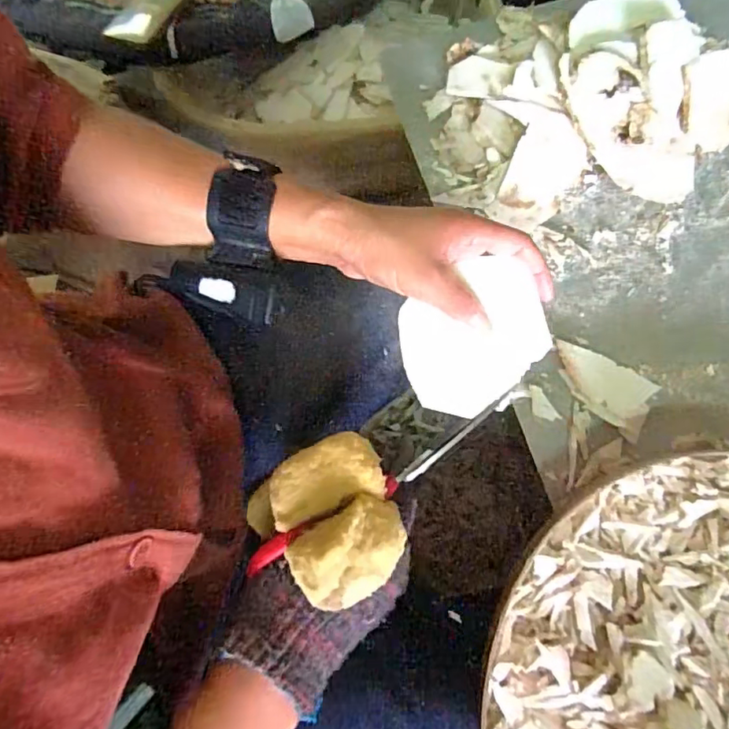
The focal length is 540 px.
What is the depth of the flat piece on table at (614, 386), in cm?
38.0
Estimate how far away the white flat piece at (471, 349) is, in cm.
34.6
